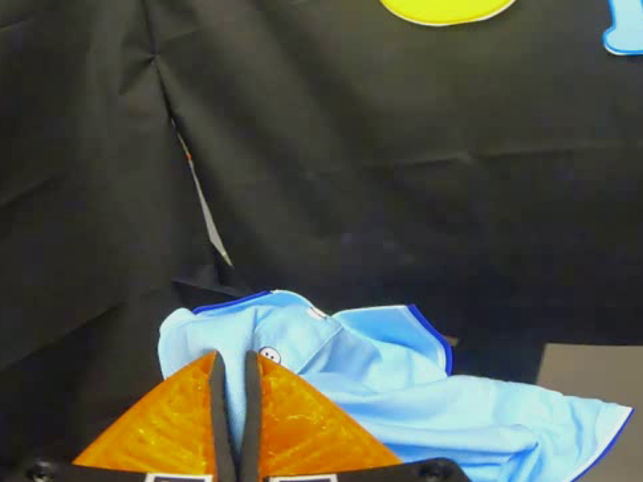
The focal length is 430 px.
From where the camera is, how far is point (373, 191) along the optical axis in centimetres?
91.4

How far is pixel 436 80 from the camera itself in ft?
2.443

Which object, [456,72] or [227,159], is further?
[227,159]

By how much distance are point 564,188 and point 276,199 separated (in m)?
0.626

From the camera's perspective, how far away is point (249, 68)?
2.712ft

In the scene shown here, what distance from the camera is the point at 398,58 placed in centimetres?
74.9

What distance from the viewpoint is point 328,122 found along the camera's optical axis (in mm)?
863

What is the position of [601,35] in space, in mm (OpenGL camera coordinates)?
(499, 364, -541)

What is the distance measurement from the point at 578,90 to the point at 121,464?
0.819m

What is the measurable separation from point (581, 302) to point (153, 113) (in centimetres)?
106.1

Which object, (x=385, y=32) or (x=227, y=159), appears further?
(x=227, y=159)

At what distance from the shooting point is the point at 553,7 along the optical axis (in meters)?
0.558

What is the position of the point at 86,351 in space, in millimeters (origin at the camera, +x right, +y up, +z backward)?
(-528, -316, -879)

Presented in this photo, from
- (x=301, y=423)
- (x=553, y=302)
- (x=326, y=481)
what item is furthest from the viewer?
(x=553, y=302)

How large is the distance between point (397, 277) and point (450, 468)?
3.061 ft

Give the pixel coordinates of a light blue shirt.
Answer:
[432,403]

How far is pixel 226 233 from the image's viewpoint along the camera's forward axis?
3.529 ft

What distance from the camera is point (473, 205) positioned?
33.13 inches
